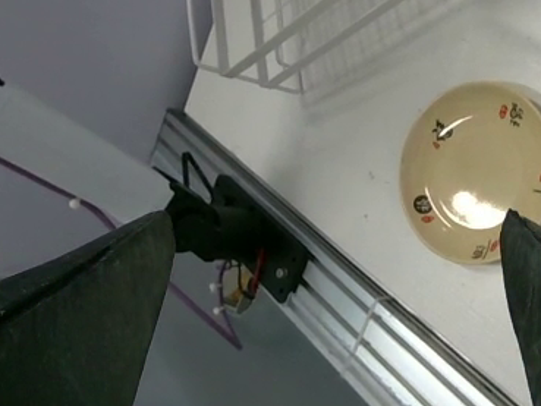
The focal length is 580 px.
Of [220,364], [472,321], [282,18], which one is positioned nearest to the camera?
[472,321]

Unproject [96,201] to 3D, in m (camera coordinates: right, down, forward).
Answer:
(-0.159, -0.003, 0.561)

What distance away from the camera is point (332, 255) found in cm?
60.6

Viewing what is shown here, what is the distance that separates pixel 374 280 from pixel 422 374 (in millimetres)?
99

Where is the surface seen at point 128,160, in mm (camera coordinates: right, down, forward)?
(-133, -41, 571)

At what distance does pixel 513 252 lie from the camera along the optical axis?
13.2 centimetres

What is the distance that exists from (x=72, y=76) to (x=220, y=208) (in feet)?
1.03

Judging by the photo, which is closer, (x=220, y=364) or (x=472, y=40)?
(x=472, y=40)

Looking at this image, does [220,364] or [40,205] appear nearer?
[220,364]

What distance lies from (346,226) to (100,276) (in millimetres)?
493

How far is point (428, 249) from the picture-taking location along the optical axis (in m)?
0.51

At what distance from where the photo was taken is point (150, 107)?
0.90 meters

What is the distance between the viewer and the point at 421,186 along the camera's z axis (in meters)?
0.51

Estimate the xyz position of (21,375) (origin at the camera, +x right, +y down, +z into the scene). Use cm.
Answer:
(-3.6, 2.5, 9.2)

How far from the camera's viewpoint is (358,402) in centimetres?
56.4

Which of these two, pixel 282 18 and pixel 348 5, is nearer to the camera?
pixel 348 5

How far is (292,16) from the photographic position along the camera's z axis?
0.68 m

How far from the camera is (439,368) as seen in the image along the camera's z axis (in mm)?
493

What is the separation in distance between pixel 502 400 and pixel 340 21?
0.41 m

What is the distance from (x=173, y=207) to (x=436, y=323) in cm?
28.4

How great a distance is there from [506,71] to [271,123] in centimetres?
32.0

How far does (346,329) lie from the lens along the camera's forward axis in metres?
0.58

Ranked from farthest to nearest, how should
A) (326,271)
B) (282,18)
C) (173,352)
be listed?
(173,352) → (282,18) → (326,271)
